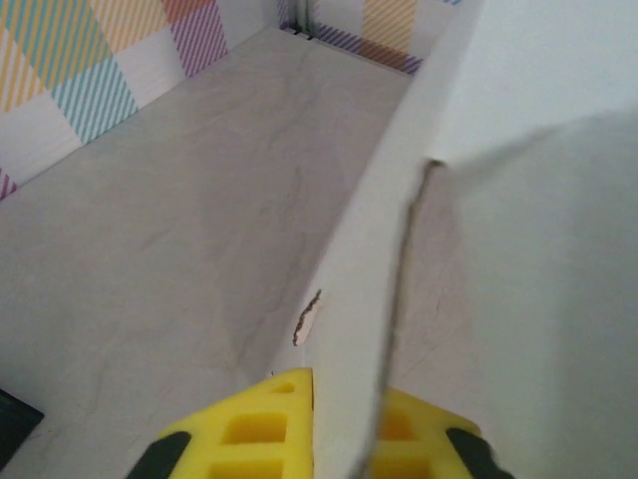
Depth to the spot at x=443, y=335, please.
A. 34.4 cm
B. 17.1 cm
A.
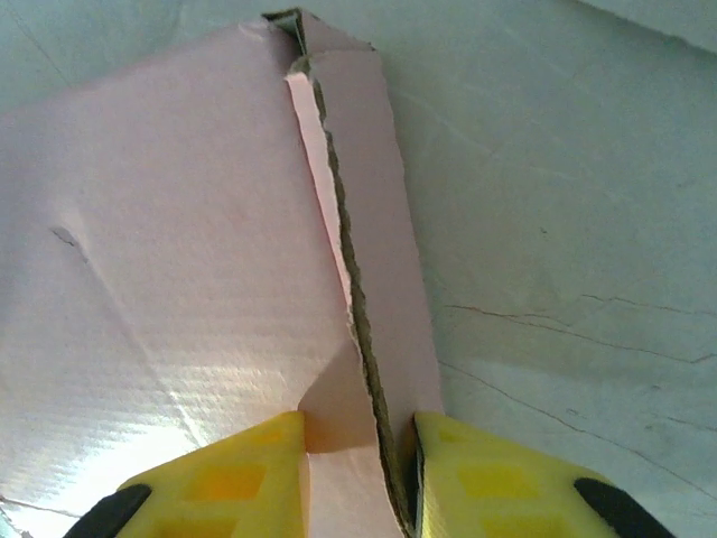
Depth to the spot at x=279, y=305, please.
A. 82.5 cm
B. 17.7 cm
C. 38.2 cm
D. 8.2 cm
D.
